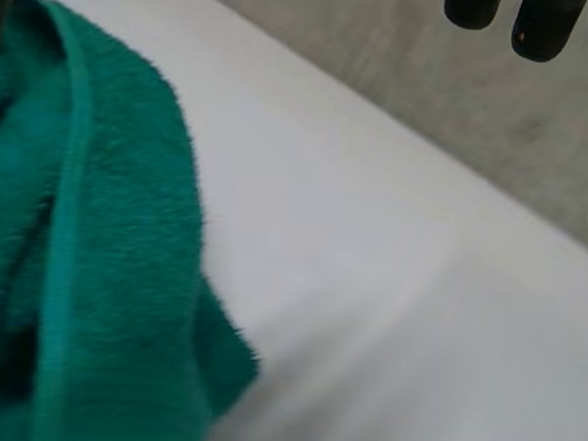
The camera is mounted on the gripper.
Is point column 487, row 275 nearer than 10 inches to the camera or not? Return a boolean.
False
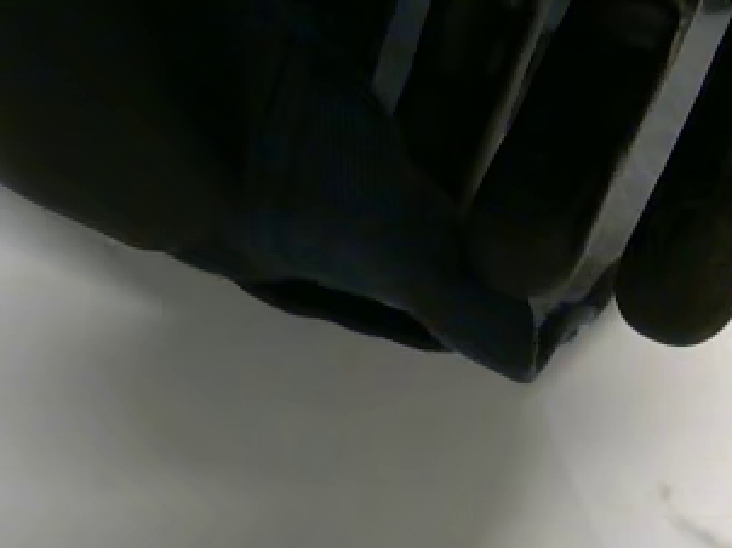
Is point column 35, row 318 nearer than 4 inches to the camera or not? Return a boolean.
False
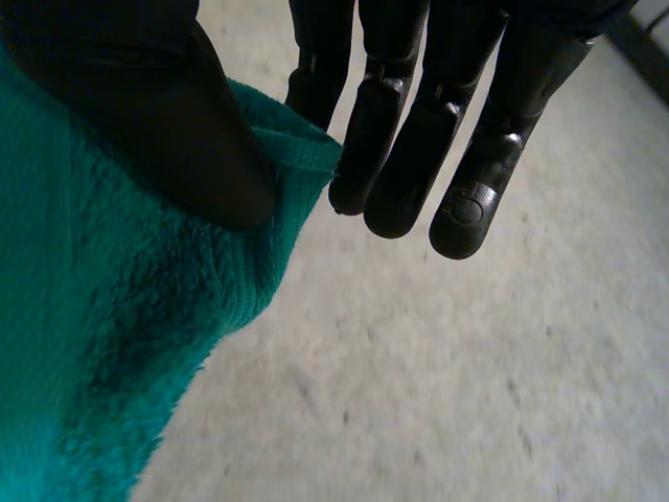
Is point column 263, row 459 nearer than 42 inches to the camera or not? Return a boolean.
True
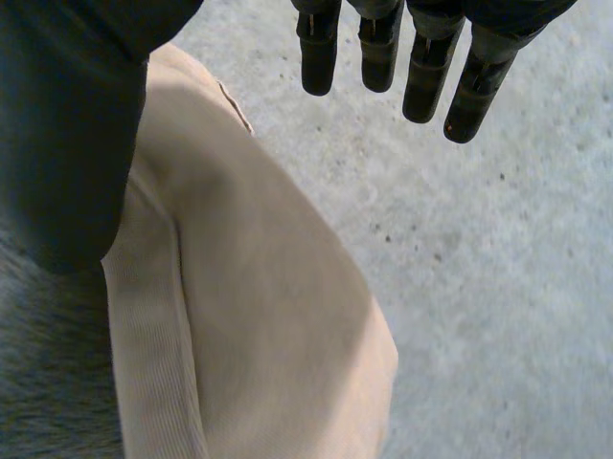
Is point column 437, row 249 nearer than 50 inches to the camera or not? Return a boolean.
True
